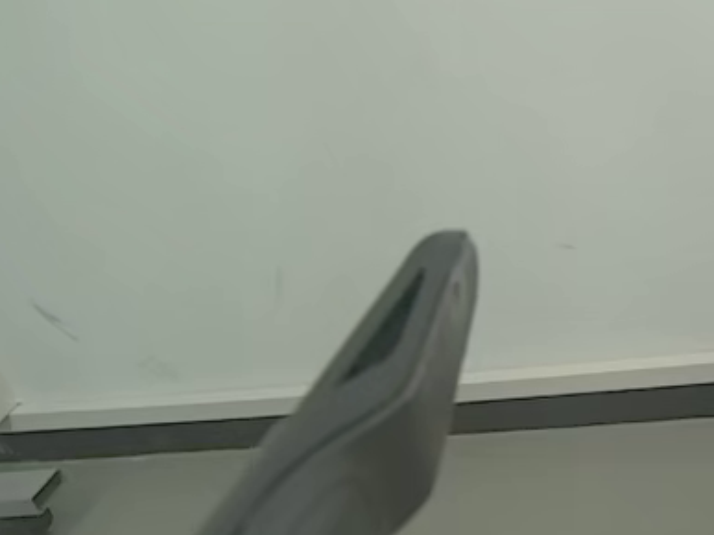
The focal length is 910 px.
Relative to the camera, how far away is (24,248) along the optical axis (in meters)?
1.008

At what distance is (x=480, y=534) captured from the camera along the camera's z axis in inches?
31.66

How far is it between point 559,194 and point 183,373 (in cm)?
46.2

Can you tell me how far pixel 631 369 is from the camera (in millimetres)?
797

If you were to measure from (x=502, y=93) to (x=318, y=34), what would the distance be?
0.152 meters

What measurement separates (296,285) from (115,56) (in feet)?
0.810

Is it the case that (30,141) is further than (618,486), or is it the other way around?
(30,141)

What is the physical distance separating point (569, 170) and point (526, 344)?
0.189 metres

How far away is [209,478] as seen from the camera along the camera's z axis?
1017 millimetres

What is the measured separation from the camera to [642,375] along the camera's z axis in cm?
79.2

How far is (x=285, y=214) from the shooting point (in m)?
0.862

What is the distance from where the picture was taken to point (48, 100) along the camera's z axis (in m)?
0.897

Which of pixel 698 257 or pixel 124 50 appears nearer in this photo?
pixel 698 257

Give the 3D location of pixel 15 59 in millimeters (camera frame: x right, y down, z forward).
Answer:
(-280, -180, 887)

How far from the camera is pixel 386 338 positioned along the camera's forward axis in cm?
9.7

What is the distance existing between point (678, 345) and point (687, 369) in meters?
0.023

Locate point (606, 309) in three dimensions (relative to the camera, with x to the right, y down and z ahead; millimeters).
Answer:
(212, 39, 784)

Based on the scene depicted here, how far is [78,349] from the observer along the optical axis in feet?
3.482

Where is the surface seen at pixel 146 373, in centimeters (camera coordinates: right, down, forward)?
(-20.3, 10.6, 104.3)

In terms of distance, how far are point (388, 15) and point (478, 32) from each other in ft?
0.235
